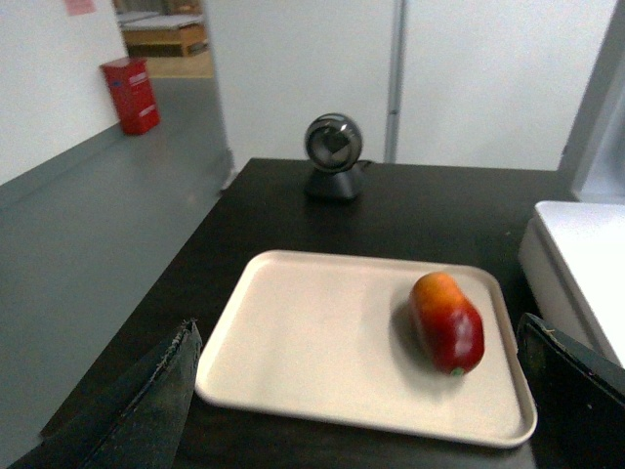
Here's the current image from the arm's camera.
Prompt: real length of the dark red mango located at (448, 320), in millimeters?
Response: 106 mm

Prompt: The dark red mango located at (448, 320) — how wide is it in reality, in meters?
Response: 0.060 m

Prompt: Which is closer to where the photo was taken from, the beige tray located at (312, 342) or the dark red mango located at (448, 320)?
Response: the dark red mango

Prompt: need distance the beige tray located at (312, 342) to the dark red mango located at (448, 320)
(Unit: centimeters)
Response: 14.0 cm

